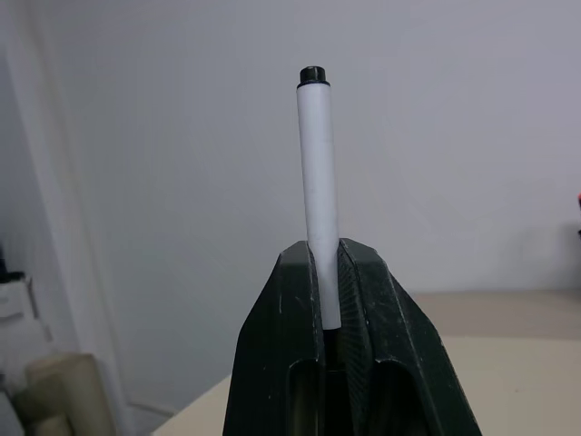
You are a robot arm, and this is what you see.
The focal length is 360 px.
Q1. Checking: how far is pixel column 329, row 323 from my camera right now?
Options: 88 mm | 177 mm | 723 mm | 358 mm
A1. 88 mm

Q2. How far does the white marker at column 318, row 182 lie from the point of view of this shot?
Options: 257 mm | 54 mm | 91 mm | 153 mm
A2. 91 mm

Q3. depth of pixel column 270, row 26
Options: 1218 mm | 785 mm
A3. 785 mm

Q4. Let me check the distance from the white marker at column 318, row 182 to pixel column 270, row 26.
Options: 141 mm | 253 mm | 813 mm | 454 mm
A4. 813 mm

